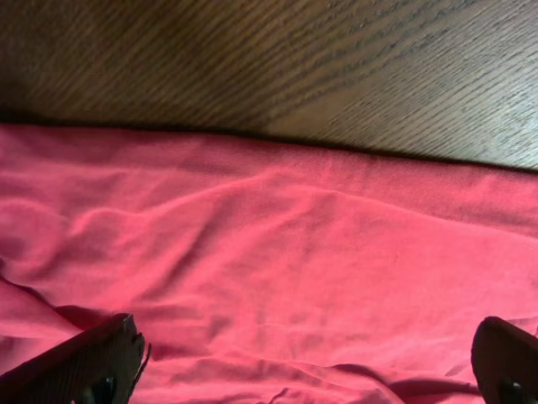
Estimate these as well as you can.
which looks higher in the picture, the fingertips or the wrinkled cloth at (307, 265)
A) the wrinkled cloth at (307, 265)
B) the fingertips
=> A
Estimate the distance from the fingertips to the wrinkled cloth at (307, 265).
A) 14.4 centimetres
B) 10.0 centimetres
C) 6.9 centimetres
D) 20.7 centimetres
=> B
